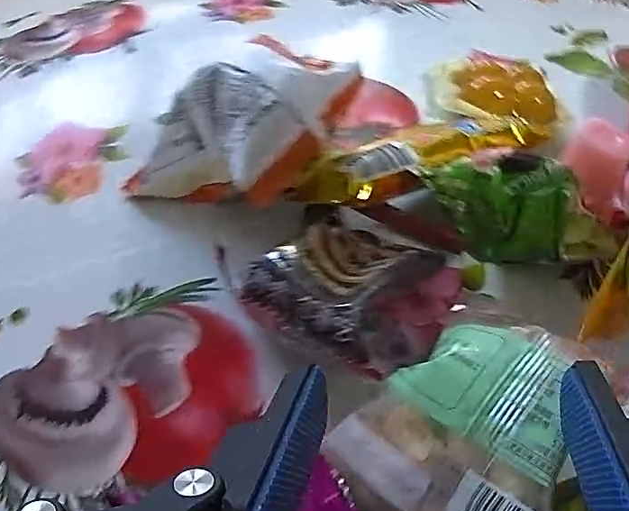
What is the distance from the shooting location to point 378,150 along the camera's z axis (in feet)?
0.674

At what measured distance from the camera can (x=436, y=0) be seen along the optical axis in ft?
1.211

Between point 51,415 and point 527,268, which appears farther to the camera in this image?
point 527,268

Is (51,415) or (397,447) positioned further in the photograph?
(51,415)

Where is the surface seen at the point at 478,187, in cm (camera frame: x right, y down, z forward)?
(5.9, -2.5, 19.3)

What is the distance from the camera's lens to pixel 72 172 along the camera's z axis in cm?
23.6

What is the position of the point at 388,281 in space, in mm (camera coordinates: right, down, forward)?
(24, 9, 180)

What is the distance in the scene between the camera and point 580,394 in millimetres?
98

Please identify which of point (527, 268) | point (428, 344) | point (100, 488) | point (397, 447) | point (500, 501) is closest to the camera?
point (500, 501)

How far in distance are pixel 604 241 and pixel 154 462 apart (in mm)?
188

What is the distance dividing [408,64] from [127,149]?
166 mm

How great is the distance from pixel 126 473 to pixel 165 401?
0.028m

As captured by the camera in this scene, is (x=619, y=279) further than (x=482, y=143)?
No

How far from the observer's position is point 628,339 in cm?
16.5

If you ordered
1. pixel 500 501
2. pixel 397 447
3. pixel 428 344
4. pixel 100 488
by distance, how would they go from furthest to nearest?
pixel 428 344 → pixel 100 488 → pixel 397 447 → pixel 500 501

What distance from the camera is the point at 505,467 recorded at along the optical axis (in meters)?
0.114

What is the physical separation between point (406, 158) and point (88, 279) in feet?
0.429

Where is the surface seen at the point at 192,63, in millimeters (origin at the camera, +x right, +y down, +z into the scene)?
(-72, -105, 293)

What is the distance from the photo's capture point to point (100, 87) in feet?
0.905

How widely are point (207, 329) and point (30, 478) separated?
0.270 ft

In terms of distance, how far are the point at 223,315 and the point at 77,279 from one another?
2.40 inches

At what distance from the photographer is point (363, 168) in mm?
198

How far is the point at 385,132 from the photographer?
26.4 centimetres
